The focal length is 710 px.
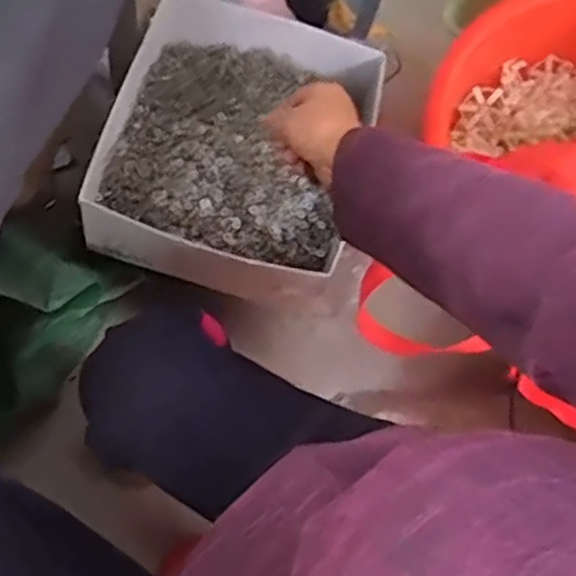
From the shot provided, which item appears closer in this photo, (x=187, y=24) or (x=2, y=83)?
(x=2, y=83)

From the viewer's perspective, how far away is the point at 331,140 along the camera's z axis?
0.551 m

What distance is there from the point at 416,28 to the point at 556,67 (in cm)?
21.0

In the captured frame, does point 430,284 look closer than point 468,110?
Yes

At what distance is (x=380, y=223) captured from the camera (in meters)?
0.529

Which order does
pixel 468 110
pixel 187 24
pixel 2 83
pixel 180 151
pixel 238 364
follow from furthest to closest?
pixel 468 110
pixel 187 24
pixel 180 151
pixel 238 364
pixel 2 83

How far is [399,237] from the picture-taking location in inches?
20.51

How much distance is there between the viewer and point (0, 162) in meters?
0.448

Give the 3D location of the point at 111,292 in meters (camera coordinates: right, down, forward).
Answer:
(-0.220, 0.005, 0.858)

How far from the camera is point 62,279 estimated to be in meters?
0.683

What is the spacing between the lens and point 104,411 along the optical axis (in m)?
0.466

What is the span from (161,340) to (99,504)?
0.299m

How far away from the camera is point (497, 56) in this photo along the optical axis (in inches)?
46.48

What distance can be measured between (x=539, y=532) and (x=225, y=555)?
156 millimetres

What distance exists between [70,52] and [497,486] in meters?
0.412

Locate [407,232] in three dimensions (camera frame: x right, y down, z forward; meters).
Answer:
(0.081, -0.039, 0.511)

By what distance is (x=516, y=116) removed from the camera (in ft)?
3.267

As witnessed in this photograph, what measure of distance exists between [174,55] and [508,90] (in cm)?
49.6

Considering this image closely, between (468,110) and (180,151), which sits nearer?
(180,151)

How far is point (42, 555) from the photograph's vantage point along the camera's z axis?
1.484ft

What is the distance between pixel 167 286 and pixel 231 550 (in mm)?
588

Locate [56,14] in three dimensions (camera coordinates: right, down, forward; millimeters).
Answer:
(-163, -192, 476)

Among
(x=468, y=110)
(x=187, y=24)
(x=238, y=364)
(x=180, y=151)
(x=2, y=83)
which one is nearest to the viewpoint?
(x=2, y=83)
